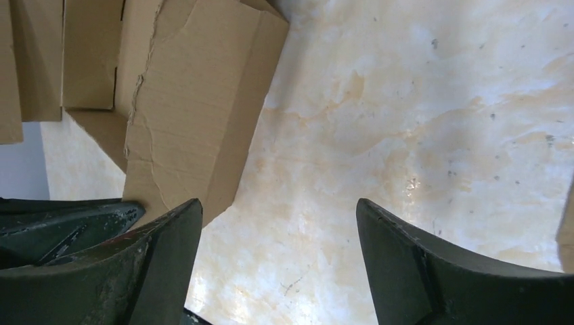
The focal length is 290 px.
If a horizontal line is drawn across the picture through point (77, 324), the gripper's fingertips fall above it.
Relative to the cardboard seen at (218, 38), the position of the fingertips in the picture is lower.
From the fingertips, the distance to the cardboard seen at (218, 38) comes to 11.3 centimeters.
